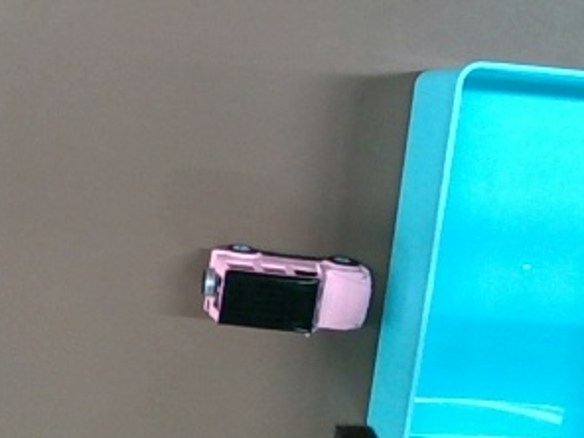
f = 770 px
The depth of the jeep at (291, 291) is fifty-seven centimetres.
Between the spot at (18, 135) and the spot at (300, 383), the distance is thirty centimetres.
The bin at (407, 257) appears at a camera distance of fifty-seven centimetres.
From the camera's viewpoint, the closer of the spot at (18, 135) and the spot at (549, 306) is the spot at (18, 135).
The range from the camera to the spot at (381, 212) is sixty-two centimetres.
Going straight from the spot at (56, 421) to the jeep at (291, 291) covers twenty-two centimetres.
